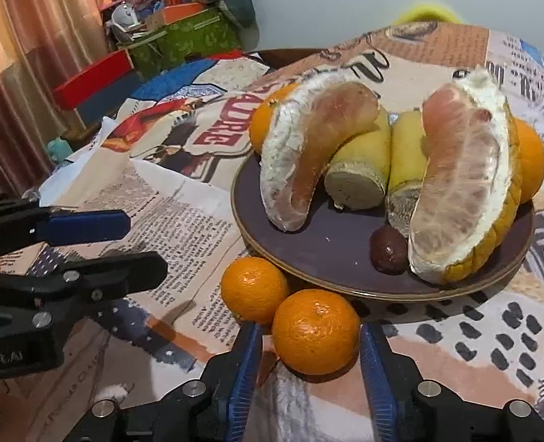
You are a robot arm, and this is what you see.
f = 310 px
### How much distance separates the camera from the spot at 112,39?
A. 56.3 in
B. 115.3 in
A

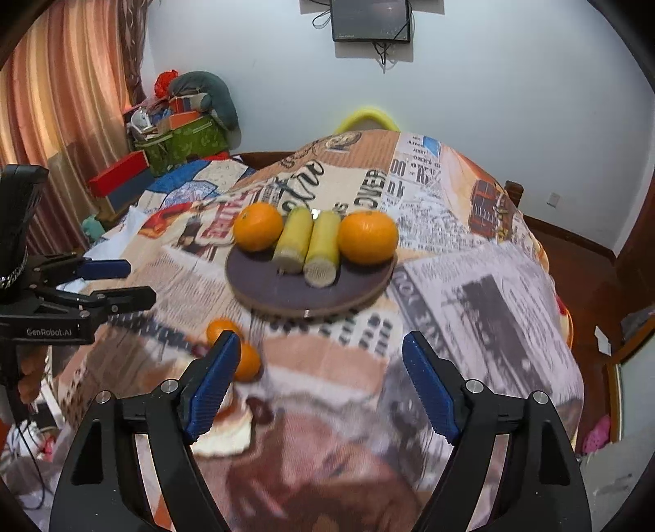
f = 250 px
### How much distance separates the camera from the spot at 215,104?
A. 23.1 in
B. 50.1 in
B

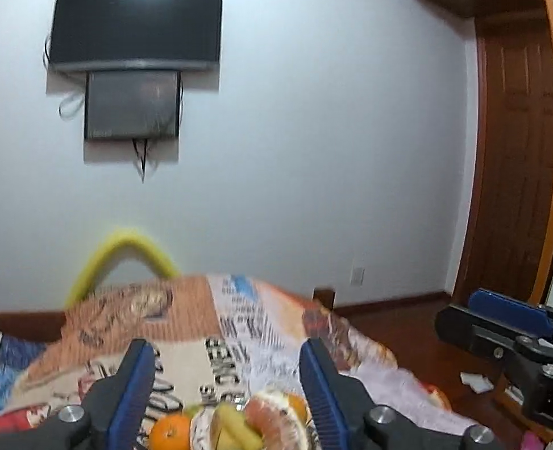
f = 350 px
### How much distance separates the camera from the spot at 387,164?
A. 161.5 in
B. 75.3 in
B

